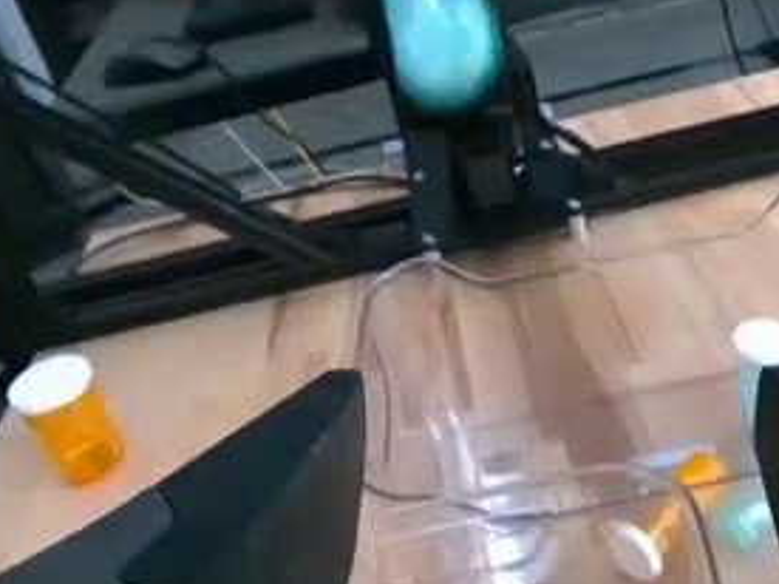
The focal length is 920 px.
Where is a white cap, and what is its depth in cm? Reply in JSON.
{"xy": [49, 386], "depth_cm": 52.7}
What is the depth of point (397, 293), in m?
0.647
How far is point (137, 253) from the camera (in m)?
0.774
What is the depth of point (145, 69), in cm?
98.4
